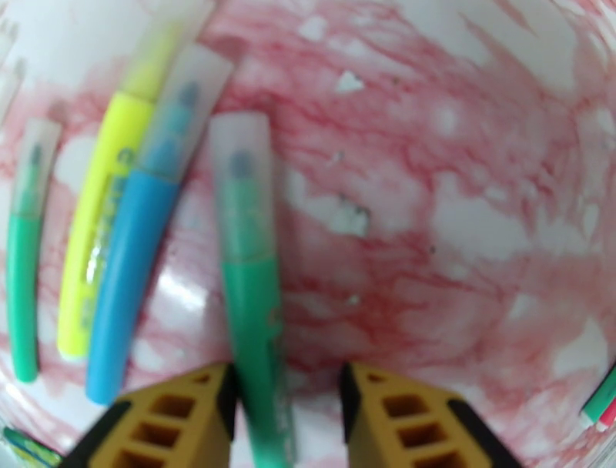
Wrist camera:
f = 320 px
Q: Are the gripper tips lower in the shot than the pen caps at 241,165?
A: yes
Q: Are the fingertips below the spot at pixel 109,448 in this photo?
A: no
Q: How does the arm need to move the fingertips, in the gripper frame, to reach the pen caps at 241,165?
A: 1.4 cm to the left, 6.2 cm up and 1.6 cm forward
